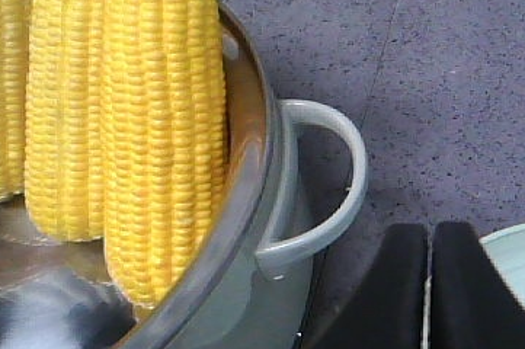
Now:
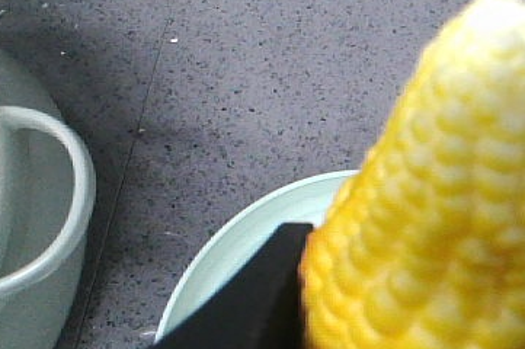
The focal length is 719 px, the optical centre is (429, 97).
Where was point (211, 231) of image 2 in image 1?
hidden
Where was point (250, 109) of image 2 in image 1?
[448, 174]
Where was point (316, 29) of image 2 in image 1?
[504, 107]
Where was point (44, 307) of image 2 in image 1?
[285, 318]
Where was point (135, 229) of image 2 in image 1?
[344, 277]
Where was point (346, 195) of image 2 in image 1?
moved
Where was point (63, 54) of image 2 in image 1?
hidden
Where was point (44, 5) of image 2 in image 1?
hidden
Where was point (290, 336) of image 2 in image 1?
on the gripper
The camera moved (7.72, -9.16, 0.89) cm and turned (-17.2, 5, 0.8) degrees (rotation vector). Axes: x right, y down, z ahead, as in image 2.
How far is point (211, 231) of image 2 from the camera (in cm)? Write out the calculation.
Same point in image 1: hidden, so can't triangulate
Estimated depth ≈ 39.1 cm
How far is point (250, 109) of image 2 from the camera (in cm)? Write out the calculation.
Same point in image 1: (448, 174)
Lens distortion: small
Corrected for the turn = (448, 174) rotated by (17.2, -5, -0.8) degrees = (384, -44)
Disparity in y = -44 - 109 = -153 px
Pixels from centre = -44 - 97 = -141 px
Depth = (focal length × move down - pixels from centre × move ahead) / disparity = (719 × (-9.16) - (-141) × 0.89) / (-153) = (-6586.04 - (-125.49)) / (-153) = -6460.55 / (-153) = 42.2 cm
